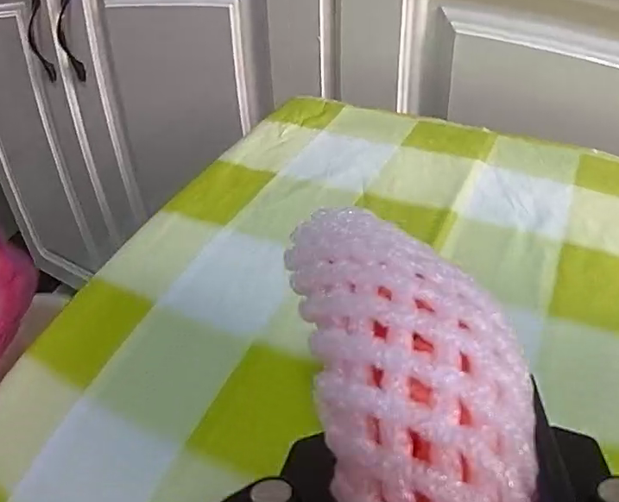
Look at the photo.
How far away does pixel (306, 355) sit from the point where this was shot?

21.3 cm

Which of pixel (214, 335) and pixel (511, 436) is at the front, depth-wise?

pixel (511, 436)

Estimate depth: pixel (394, 134).

34.5 cm

Looking at this photo, what's the depth of pixel (128, 68)?

54.3 cm

Between pixel (38, 211) and pixel (306, 355), what's the distance?

86.0 cm

What's the range from the camera to pixel (38, 211)?

89.7 cm

Give me the depth of pixel (460, 79).

36.6 cm

